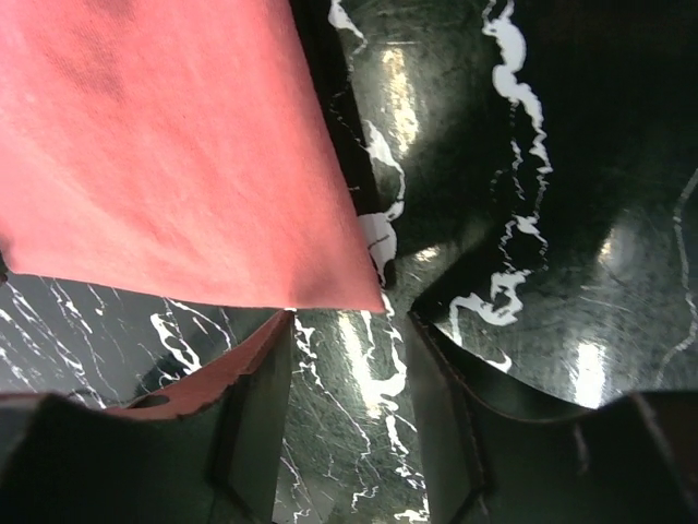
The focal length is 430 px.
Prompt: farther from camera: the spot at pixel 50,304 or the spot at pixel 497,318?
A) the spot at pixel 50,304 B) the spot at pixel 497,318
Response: A

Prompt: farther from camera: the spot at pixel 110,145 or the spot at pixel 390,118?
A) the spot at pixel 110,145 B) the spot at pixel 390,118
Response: A

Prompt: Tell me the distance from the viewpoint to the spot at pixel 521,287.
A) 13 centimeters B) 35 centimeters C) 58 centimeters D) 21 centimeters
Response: A

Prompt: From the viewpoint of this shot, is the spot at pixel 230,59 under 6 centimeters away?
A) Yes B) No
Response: B

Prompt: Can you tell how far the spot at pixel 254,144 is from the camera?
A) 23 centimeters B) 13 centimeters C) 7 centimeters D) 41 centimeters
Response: B

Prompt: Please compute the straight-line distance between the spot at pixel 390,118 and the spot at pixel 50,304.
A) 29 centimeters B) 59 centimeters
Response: A

